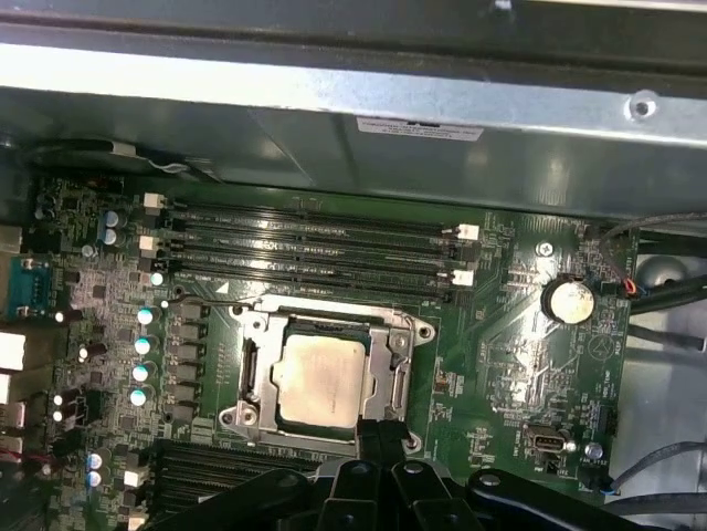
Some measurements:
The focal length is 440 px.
What's the spatial distance between the surface at x=325, y=445 and the socket at pixel x=387, y=344 in cm?
roughly 6.0 centimetres

What's the spatial distance between the cpu at pixel x=322, y=379 and the motherboard at pixel x=519, y=366 in cm?
roughly 9.8 centimetres

What's the spatial distance between the surface at x=327, y=444 and the surface at x=242, y=99 in cm?
roughly 18.9 centimetres

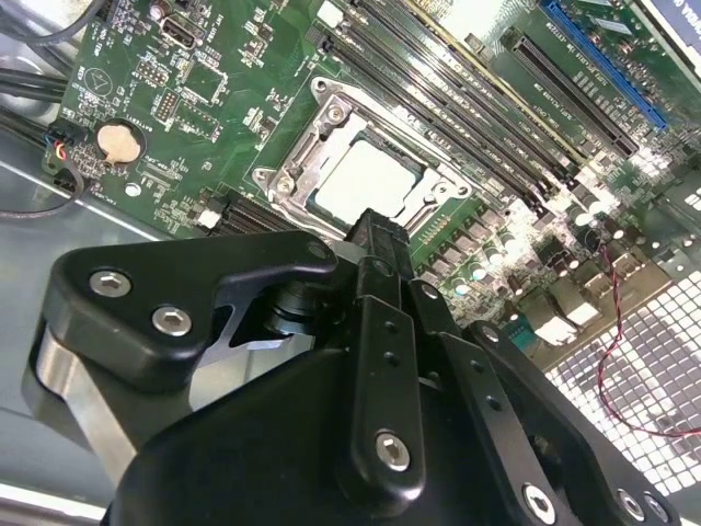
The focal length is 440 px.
What's the spatial distance between the surface at x=126, y=412 and the cpu at pixel x=367, y=181 in cm?
roughly 17.9 centimetres

What's the spatial distance between the surface at x=604, y=266 and the surface at x=692, y=136 in cm?
roughly 8.6 centimetres

What's the spatial distance between the surface at x=565, y=311 and the surface at x=402, y=346 in cm?
roughly 21.3 centimetres

